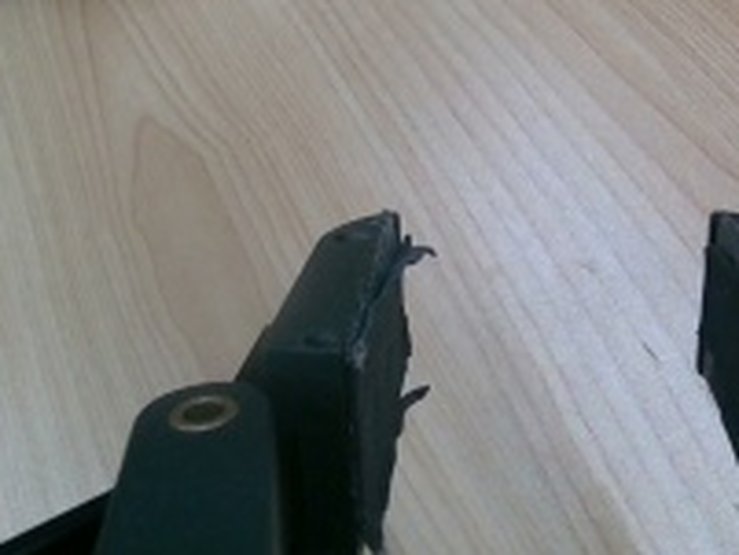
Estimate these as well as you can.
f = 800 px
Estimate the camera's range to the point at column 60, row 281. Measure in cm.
~21.7 cm.
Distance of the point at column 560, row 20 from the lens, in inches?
~8.6 in.
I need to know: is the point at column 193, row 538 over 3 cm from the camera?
Yes.
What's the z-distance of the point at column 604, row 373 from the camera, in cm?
~17.3 cm.
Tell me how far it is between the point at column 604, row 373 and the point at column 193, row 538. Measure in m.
~0.131 m.
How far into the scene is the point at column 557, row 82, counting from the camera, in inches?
~8.2 in.
